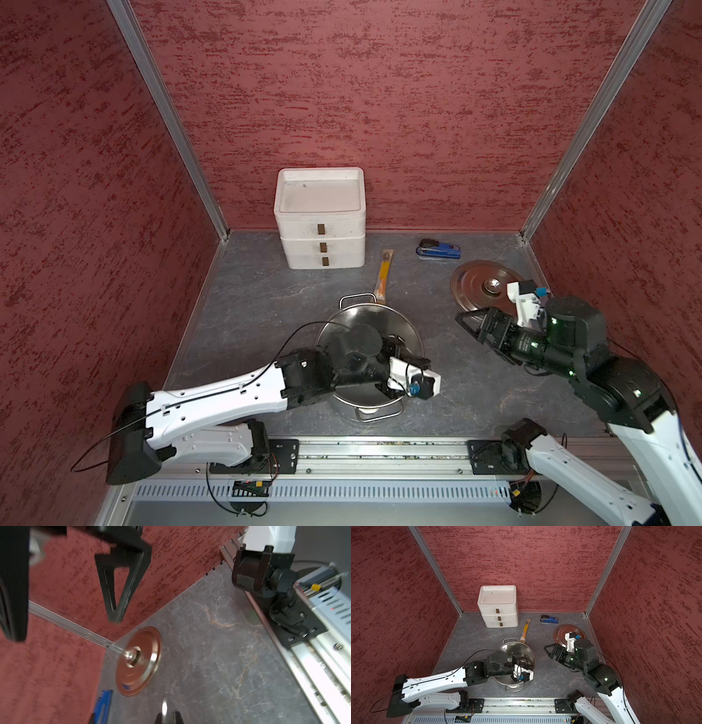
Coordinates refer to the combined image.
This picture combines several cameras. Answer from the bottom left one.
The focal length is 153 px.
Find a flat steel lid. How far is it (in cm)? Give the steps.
Pixel: (139, 662)
Edges: (119, 692), (158, 630)
Size in pixels = sqrt((158 - 119)**2 + (692 - 630)**2) = 73 px
True size ~ 26.3 cm
Depth = focal length * true size / size in pixels = 153 * 26.3 / 73 = 55.1 cm
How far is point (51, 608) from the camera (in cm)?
69.9
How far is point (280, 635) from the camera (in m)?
0.306
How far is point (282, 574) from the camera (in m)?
0.226
